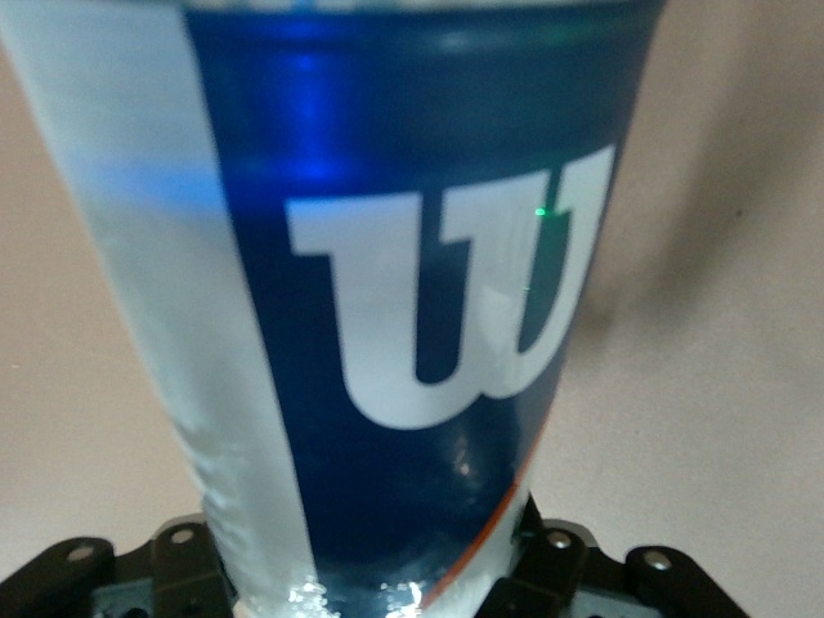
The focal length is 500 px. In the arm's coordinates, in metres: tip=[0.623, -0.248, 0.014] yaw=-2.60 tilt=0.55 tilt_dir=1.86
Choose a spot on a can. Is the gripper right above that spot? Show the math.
Can: at (388, 322)
Spot straight below the gripper: (397, 445)
Offset right in the picture ≈ 0.018 m
Offset up in the picture ≈ 0.116 m
Picture right, in the arm's axes = (cos(yaw), sin(yaw)) = (cos(-2.60), sin(-2.60)) = (-0.857, -0.516)
Picture up, in the arm's axes = (-sin(yaw), cos(yaw)) = (0.516, -0.857)
Move = offset right × picture right + offset up × picture up = 0.018 × (-0.857, -0.516) + 0.116 × (0.516, -0.857) = (0.044, -0.109) m
New position = tip + move = (0.623, -0.248) + (0.044, -0.109) = (0.667, -0.357) m
Distance to move = √(0.044² + (-0.109)²) = 0.118 m
Lined up (within 0.02 m)? 0.118 ≥ 0.02, so no
